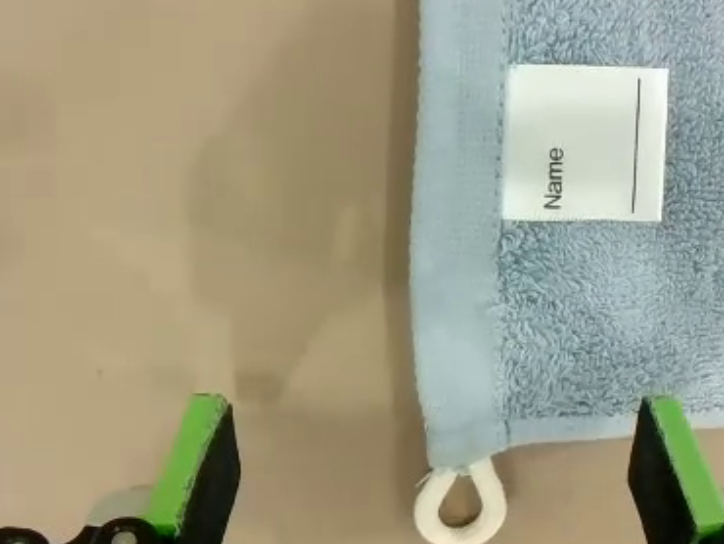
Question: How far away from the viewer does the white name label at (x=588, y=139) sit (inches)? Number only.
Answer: 5.3

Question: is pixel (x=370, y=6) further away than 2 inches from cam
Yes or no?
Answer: yes

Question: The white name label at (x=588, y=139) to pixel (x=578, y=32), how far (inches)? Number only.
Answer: 0.9

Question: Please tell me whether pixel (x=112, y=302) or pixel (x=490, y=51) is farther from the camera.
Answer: pixel (x=112, y=302)

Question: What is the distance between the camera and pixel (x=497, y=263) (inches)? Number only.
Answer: 5.7

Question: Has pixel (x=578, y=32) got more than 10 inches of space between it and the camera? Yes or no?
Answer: no

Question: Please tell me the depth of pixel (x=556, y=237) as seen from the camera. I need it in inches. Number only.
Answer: 5.6

